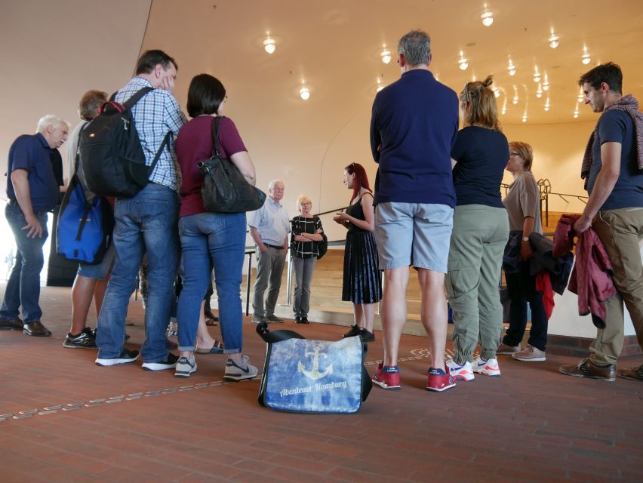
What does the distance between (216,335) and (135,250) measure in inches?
80.6

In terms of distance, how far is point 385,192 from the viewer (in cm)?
273

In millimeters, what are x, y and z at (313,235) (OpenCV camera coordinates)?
(-104, -75, 7020)

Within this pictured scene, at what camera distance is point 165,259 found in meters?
3.05

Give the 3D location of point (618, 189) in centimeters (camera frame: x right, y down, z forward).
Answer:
(184, -32, 331)

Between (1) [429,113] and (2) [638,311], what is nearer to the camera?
(1) [429,113]

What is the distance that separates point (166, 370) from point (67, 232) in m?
1.17

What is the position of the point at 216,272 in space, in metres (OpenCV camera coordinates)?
(-0.57, 0.17, 2.90)

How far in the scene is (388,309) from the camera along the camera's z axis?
2.71m

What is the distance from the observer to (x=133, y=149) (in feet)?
9.54

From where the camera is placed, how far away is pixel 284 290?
10789 millimetres

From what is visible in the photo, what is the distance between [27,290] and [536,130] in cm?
2039

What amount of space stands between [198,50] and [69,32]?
2401mm

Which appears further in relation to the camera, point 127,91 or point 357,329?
point 357,329

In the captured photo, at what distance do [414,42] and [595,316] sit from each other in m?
2.01

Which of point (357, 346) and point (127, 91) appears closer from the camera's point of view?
point (357, 346)

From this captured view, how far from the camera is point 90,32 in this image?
30.6 feet

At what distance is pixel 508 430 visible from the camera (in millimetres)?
2014

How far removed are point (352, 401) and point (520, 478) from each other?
785 millimetres

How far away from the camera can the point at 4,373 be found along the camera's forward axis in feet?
8.89

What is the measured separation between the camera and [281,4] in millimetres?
9406

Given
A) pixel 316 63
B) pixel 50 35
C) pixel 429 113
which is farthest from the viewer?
pixel 316 63

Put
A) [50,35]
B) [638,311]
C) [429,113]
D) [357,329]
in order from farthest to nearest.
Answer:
[50,35]
[357,329]
[638,311]
[429,113]
